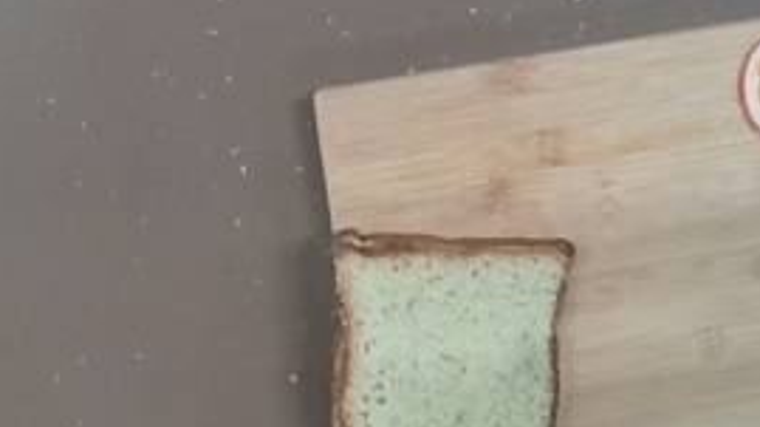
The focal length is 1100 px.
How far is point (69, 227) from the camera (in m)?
0.543
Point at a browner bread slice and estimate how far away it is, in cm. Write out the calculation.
Pixel: (447, 320)
Endpoints: (335, 372), (558, 381)
Size in pixels = sqrt((558 - 335)^2 + (381 - 372)^2) = 223 px
True size ≈ 10.8 cm
Distance = focal length * true size / size in pixels = 1100 * 10.8 / 223 = 53.3 cm
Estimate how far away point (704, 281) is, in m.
0.540
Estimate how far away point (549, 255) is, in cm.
51.7
